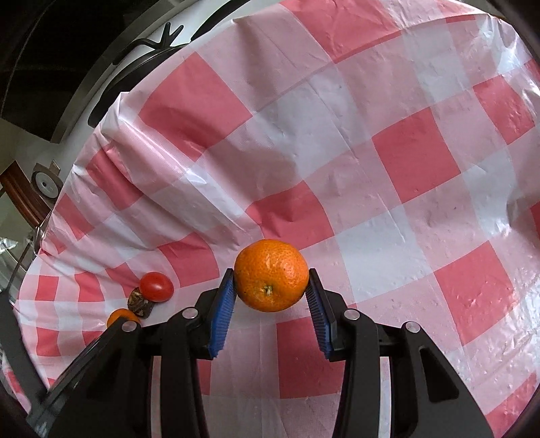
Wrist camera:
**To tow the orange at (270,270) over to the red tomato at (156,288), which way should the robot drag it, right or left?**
Left.

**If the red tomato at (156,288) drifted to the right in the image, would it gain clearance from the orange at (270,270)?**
No.

